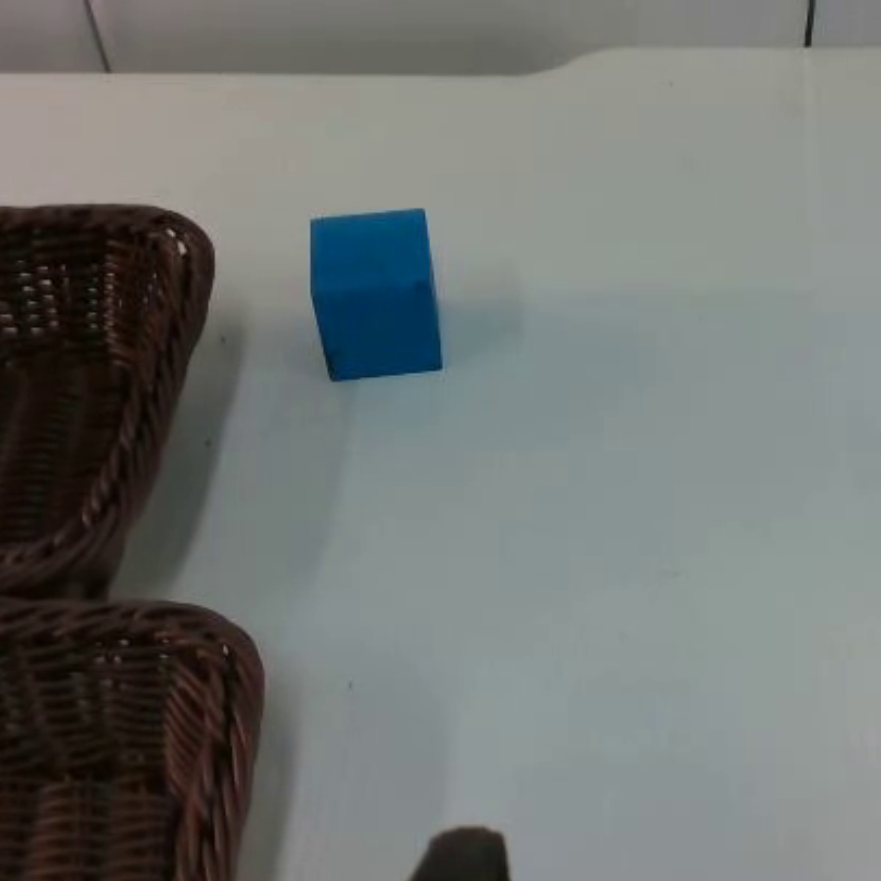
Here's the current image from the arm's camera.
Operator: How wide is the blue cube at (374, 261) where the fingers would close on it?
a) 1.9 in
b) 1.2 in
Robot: a
